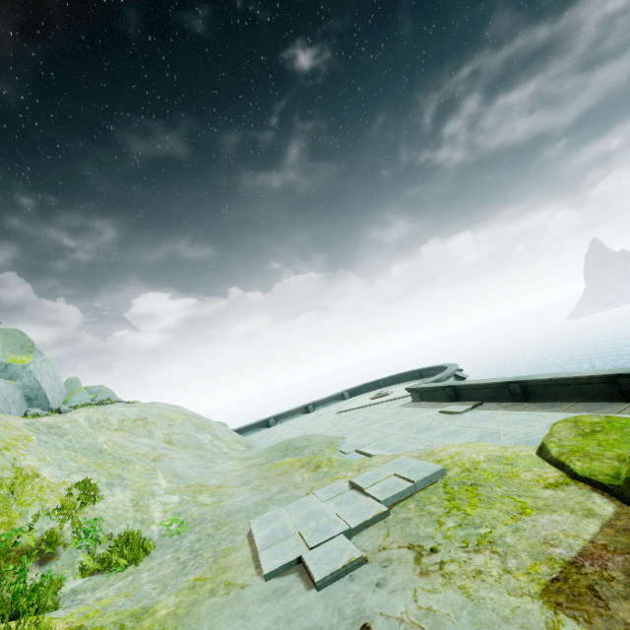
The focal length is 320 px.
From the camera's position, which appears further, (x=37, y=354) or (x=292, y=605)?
(x=37, y=354)

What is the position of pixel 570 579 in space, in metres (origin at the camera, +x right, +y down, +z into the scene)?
(2.75, 2.85, 3.40)

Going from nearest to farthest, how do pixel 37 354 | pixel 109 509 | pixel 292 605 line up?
pixel 292 605
pixel 109 509
pixel 37 354

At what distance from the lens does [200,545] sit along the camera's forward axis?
22.8 ft

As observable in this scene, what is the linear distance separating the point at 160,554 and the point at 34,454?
5.21 meters

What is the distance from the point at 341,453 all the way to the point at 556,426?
7.78m

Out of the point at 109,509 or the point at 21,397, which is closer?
the point at 109,509

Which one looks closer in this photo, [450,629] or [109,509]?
[450,629]

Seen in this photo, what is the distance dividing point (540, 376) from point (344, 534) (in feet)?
32.8

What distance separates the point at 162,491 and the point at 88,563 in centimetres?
311

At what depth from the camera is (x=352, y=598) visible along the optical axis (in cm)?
412

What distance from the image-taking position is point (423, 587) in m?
3.93

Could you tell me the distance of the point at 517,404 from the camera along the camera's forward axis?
39.9 ft

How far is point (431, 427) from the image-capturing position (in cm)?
1258

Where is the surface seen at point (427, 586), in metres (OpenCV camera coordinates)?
(1.41, 3.38, 3.93)

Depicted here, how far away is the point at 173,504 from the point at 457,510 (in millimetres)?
8091

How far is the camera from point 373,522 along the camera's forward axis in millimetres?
5699

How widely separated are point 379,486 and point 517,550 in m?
3.04

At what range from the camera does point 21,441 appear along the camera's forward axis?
9344 millimetres

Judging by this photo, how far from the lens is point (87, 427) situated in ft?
50.9

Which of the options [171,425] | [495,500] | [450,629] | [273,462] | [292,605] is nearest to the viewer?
[450,629]

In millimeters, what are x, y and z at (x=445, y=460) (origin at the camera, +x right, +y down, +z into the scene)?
(3099, 3450, 7484)

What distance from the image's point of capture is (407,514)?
569 centimetres
